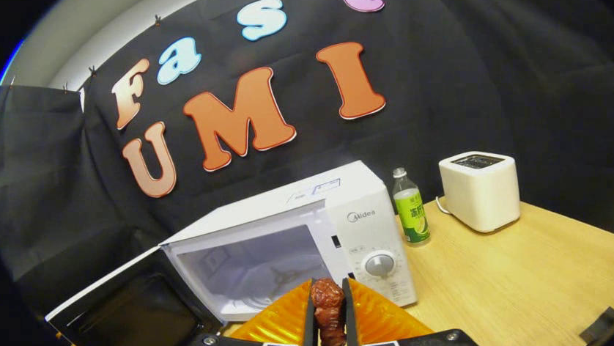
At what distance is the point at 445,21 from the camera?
23.55 inches

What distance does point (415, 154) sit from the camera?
2.334 feet

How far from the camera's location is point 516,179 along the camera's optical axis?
0.35m

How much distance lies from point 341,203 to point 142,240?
87.9cm

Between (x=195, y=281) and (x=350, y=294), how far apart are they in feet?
1.32

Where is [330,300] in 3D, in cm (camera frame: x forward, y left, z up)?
(10.7, -1.1, -7.8)

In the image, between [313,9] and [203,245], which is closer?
[203,245]

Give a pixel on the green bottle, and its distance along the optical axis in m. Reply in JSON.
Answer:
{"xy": [411, 207], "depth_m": 0.486}

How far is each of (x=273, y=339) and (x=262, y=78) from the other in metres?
0.79

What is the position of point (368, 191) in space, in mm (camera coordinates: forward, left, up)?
(278, -76, -26)

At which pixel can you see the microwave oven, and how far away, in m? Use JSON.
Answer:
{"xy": [325, 229], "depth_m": 0.317}

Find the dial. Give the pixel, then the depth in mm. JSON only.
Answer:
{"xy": [379, 264], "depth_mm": 287}

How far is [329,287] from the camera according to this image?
11.9cm

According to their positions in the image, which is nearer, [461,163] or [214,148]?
[461,163]

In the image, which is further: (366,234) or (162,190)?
(162,190)

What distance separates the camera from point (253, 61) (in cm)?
70.9

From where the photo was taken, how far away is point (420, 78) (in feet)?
2.18

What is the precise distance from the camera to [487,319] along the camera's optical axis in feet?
0.63

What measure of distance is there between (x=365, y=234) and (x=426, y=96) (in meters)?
0.63

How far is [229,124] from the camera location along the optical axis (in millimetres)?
750
